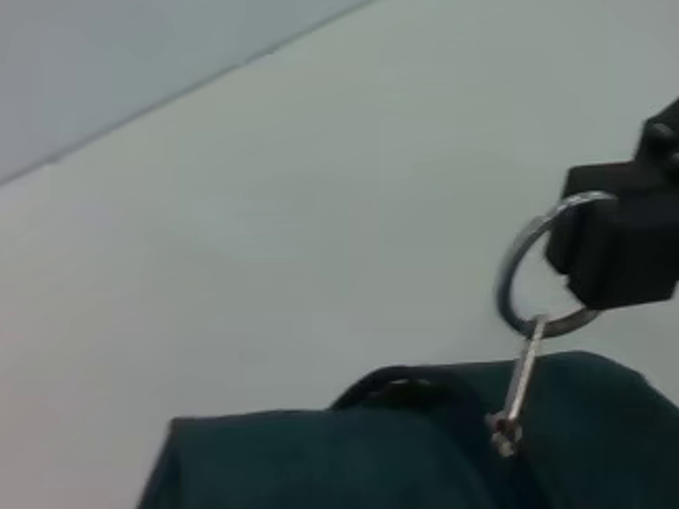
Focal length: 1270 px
How far is the spot at 93,65 located from the spot at 227,264 in m? 0.100 metres
The spot at 497,61 from the spot at 315,47, distance in m? 0.095 metres
How far apart are the spot at 218,302 and the spot at 673,340 in real space, point to point in m? 0.184 metres
So how far away from us is the spot at 227,264 in this picture in m? 0.510 metres
How much distance separates the camera from the spot at 74,466 in m? 0.430 metres
Please report the distance between the lens and the spot at 315,47. I need it in m. 0.630 metres
what is distance of the spot at 673,340 to the camera
I need it in m. 0.518 metres
Tell me which of the spot at 497,61 and the spot at 93,65 sits nearer to the lens. the spot at 93,65
